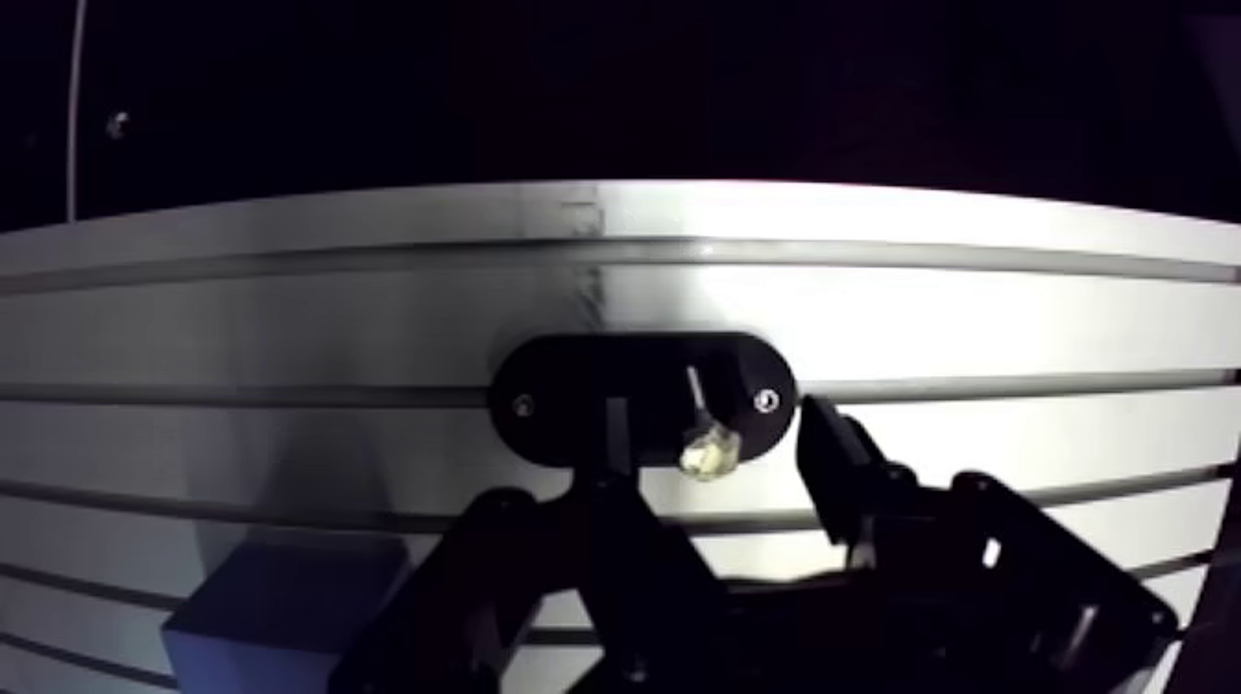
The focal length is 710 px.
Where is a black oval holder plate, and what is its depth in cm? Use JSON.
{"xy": [571, 371], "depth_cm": 23.4}
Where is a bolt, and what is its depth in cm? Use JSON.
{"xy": [769, 399], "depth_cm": 23.4}
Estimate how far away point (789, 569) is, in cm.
25.9
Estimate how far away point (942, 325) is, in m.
0.24
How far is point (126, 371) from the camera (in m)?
0.25
